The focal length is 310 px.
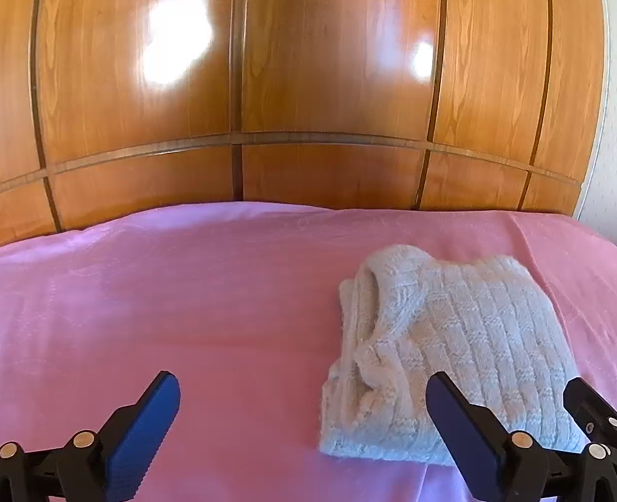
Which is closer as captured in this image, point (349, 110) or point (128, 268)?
point (128, 268)

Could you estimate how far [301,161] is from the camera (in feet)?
1.74

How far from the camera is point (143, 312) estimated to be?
0.925ft

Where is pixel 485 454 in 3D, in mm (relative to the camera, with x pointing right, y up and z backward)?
(47, -51, -58)

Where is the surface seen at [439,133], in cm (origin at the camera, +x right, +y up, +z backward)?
(25.5, 23.7, -54.4)

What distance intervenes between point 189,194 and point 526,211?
79.1 cm

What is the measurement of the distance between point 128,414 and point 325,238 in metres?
0.37

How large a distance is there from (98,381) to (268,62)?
1.615 feet

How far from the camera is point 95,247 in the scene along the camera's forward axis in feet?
1.23

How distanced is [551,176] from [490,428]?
0.84 metres

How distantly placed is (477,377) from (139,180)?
1.747ft

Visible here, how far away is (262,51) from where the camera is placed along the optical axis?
0.42 m

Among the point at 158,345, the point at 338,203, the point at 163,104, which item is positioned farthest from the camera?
the point at 338,203

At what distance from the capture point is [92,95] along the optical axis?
0.37 metres

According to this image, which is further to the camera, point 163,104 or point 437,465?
point 163,104

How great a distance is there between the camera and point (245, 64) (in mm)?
430

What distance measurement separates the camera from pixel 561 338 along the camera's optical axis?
0.19 meters

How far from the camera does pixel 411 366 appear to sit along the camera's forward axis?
0.554 feet

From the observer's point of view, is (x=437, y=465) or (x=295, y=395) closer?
(x=437, y=465)

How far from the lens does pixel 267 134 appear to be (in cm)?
49.5

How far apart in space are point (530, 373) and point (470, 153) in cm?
54.1

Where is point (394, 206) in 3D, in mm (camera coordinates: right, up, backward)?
(174, 94, -612)

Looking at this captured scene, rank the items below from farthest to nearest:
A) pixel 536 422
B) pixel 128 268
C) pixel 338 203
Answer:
pixel 338 203 > pixel 128 268 > pixel 536 422
